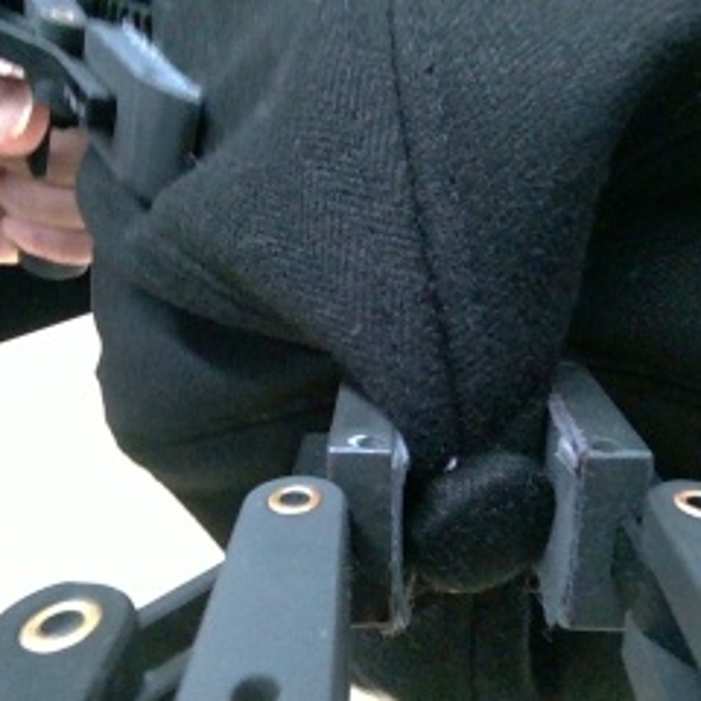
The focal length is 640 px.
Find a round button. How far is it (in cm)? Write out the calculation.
Location: (480, 512)
Edges: (480, 457), (480, 591)
Size in the image = 591 - 457 = 134 px
True size ≈ 1.8 cm
Distance from the camera = focal length · true size / size in the image = 640 · 1.8 / 134 = 8.6 cm
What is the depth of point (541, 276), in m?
0.080
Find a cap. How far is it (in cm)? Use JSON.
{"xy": [682, 220], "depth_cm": 8.9}
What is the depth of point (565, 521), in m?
0.078
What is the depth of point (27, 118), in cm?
18.6
